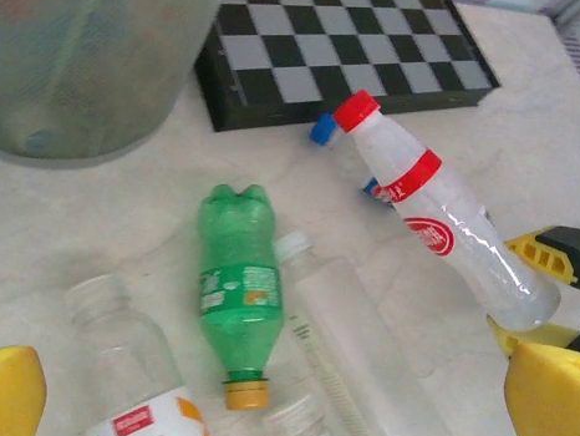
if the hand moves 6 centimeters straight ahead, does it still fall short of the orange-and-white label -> yes
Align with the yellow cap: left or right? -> To bring the tool in line with the yellow cap, nudge it left.
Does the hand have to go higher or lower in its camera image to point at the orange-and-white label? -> For the fingers to point right at the orange-and-white label, the wrist-cam view says move down.
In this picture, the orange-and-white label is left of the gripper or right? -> The orange-and-white label is positioned to the gripper's left.
